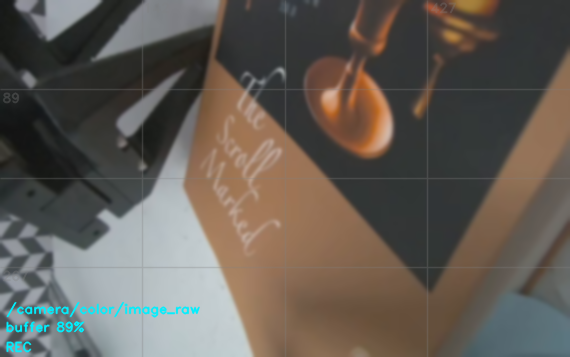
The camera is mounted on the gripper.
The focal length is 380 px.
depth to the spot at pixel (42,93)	119 millimetres
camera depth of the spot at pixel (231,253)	143 millimetres
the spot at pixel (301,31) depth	108 millimetres
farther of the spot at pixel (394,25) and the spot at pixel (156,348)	the spot at pixel (156,348)
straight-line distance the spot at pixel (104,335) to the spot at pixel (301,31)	330 millimetres
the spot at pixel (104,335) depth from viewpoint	336 millimetres
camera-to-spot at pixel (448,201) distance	74 millimetres
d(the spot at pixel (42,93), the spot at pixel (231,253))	82 millimetres
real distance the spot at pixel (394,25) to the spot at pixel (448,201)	36 millimetres
